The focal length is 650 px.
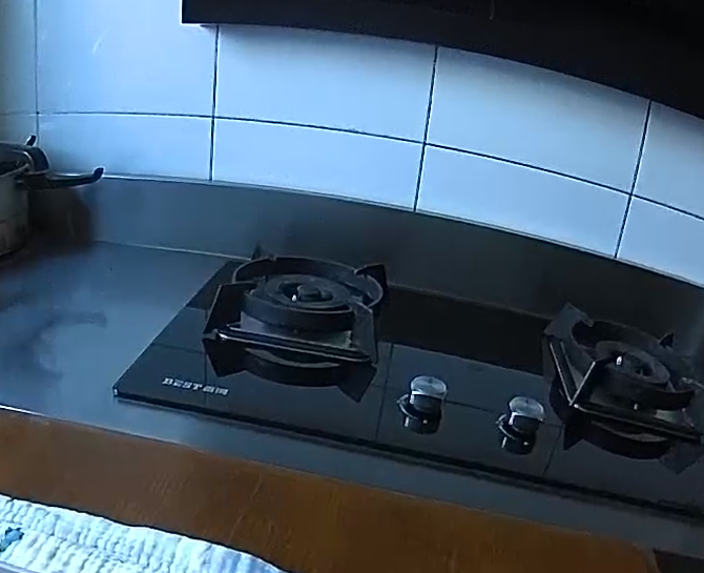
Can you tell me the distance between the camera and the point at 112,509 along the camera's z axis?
451 mm

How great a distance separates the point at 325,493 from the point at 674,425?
1.532ft

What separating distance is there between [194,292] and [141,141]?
0.314m

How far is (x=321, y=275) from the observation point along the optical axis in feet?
2.885

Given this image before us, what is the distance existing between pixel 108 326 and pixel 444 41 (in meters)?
0.592

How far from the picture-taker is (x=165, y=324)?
2.594 ft

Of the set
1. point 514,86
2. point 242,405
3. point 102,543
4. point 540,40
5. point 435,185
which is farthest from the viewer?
point 435,185

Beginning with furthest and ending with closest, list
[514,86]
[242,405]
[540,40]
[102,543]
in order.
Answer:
[514,86], [540,40], [242,405], [102,543]

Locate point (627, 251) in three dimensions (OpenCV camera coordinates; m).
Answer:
(0.439, -0.077, 0.975)

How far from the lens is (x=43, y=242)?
3.403ft

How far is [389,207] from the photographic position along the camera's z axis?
99.1cm

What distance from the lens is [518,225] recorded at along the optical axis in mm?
991

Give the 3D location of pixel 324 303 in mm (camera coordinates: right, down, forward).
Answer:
(-34, 20, 786)

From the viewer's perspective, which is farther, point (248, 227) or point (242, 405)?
point (248, 227)

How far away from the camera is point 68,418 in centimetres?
57.4

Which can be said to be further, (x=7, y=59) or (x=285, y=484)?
(x=7, y=59)

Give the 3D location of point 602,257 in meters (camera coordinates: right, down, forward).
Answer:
(0.389, -0.063, 0.964)

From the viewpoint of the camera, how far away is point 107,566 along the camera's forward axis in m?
0.390

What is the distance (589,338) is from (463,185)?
0.302 m

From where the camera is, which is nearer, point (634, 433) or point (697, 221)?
point (634, 433)

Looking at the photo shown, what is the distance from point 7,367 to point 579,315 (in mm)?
722

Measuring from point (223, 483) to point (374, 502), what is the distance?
127 millimetres

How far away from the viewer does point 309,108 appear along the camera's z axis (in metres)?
0.977
